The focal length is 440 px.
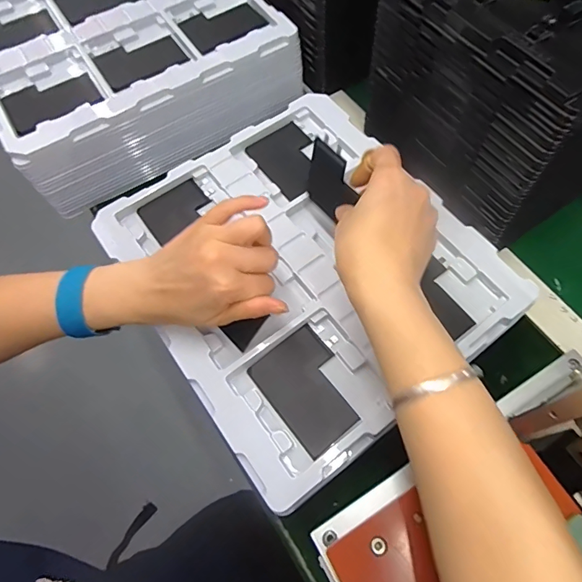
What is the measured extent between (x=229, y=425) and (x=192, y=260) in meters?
0.129

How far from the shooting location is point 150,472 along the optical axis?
90.1cm

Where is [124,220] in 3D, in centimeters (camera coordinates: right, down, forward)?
(-16.3, -6.9, 44.7)

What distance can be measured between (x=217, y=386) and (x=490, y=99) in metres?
0.317

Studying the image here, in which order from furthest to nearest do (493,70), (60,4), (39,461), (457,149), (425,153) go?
(39,461) > (60,4) > (425,153) > (457,149) > (493,70)

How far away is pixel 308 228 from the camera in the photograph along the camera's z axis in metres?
0.418

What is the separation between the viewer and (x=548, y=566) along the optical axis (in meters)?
0.174

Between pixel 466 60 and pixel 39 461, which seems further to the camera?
pixel 39 461

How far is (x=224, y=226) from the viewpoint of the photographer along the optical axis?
34.9cm

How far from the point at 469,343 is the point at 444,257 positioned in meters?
0.085

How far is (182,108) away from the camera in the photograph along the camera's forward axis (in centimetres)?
47.6

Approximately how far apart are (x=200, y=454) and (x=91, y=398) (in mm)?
238

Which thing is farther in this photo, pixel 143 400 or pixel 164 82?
pixel 143 400

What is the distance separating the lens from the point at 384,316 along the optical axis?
0.812 ft

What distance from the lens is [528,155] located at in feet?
1.118

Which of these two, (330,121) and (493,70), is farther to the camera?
(330,121)

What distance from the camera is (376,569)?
0.254 meters

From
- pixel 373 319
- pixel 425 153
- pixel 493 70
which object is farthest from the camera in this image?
pixel 425 153

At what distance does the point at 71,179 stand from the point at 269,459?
1.156 ft

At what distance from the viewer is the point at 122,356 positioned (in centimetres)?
89.7

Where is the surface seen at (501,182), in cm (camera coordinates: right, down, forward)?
(18.9, -9.7, 38.2)

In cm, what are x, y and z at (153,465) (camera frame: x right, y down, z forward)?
(-26.8, 34.5, 90.6)

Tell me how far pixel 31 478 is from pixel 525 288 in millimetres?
887
